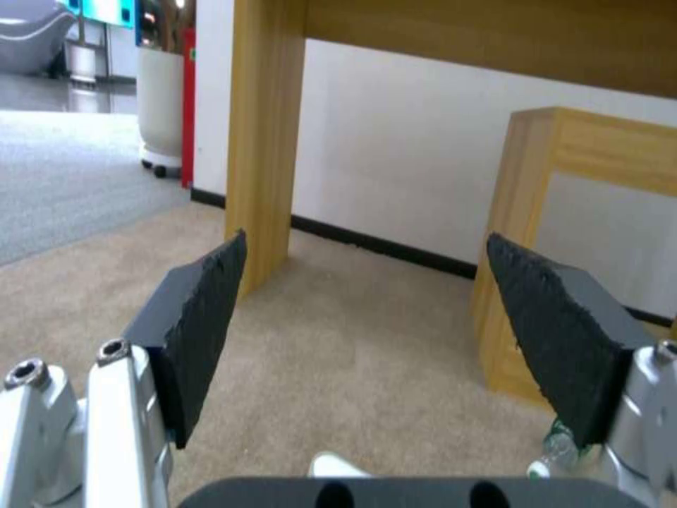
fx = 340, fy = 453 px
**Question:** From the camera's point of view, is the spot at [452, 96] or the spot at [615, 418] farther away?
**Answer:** the spot at [452, 96]

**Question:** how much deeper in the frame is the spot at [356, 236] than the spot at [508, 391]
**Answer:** 69 cm

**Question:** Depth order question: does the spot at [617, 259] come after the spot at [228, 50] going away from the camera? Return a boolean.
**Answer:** false

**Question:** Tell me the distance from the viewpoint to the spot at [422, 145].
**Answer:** 138 cm

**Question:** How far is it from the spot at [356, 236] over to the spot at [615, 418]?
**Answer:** 142 cm

